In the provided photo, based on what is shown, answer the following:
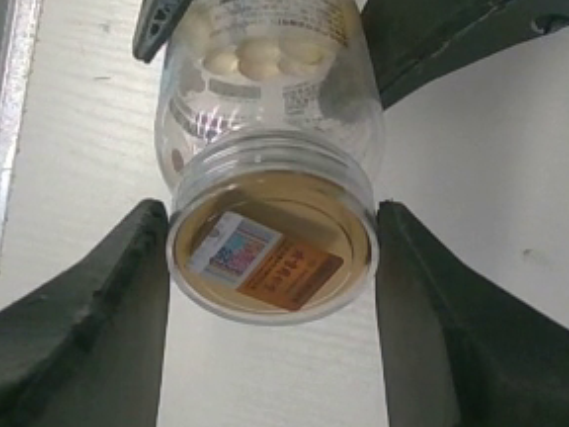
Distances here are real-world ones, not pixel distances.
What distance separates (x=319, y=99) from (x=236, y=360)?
0.499 feet

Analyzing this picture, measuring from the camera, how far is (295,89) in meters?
0.153

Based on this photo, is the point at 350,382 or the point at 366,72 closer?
the point at 366,72

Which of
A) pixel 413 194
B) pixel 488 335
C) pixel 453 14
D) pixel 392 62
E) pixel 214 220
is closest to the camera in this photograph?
pixel 488 335

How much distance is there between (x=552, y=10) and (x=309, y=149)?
57 millimetres

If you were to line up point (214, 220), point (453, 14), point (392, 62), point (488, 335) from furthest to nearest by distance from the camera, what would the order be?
point (392, 62) > point (453, 14) > point (214, 220) > point (488, 335)

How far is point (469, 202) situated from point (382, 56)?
8.8 centimetres

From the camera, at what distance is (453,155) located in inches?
10.16

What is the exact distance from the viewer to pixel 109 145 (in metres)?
0.274

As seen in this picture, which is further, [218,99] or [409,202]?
[409,202]

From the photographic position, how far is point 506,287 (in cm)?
26.5

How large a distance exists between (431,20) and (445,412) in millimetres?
103

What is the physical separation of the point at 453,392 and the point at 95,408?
0.040m

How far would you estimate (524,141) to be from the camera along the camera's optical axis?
25.4cm

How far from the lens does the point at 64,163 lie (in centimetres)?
27.8

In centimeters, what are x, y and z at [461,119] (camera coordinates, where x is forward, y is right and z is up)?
(25.5, 5.9, 3.2)

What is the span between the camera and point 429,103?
256 mm

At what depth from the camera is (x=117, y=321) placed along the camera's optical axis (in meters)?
0.098

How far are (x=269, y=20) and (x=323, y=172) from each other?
0.144ft

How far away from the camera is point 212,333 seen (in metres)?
0.283

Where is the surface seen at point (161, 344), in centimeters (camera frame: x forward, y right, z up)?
(13.5, -2.1, -2.2)

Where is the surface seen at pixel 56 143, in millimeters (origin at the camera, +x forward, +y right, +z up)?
(277, -83, 26)

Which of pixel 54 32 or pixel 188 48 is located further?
pixel 54 32
